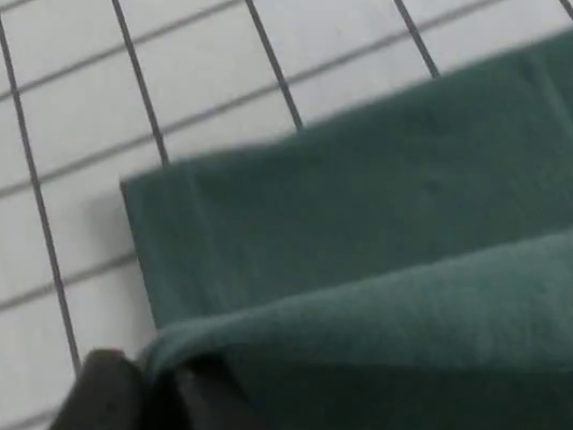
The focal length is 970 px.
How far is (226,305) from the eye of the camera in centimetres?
31.6

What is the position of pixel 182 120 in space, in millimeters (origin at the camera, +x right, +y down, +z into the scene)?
(-37, -34, 347)

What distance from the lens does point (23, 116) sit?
35.7 centimetres

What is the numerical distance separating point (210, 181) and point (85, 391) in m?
0.24

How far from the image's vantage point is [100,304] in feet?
1.07

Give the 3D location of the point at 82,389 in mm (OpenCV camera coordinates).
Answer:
(-21, 18, 101)

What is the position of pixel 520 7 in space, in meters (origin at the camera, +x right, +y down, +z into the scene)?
(0.079, -0.071, 0.346)

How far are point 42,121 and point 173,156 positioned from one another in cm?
5.5

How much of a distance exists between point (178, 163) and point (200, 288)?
47 millimetres

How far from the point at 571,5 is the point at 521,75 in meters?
0.03

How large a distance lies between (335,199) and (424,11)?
7.8cm

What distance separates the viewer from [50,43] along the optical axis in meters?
0.37

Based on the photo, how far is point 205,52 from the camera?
0.36 m

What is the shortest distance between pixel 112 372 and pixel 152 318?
0.715 ft

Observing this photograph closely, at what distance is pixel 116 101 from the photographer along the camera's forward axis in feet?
1.16

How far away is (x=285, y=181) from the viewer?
13.04 inches

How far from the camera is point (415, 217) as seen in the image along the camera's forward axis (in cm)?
32.1

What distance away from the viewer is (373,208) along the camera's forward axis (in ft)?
1.06
